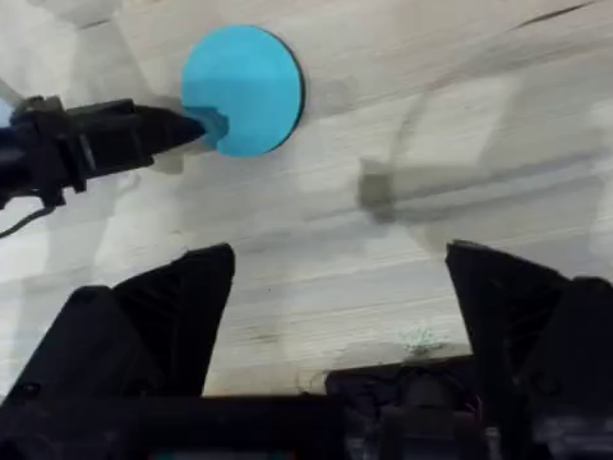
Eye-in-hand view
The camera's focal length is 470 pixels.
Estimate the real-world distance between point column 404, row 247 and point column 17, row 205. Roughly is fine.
In the real scene, point column 404, row 247 and point column 17, row 205 are separated by 42 cm, point to point.
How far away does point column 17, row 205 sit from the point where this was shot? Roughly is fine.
Looking through the camera, point column 17, row 205 is about 53 cm away.
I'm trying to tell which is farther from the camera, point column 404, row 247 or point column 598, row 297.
Between point column 404, row 247 and point column 598, row 297, the greater distance from the camera belongs to point column 404, row 247.
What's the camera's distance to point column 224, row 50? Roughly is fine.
Point column 224, row 50 appears at a camera distance of 42 cm.
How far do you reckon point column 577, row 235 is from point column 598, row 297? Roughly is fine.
In the real scene, point column 577, row 235 and point column 598, row 297 are separated by 29 cm, point to point.
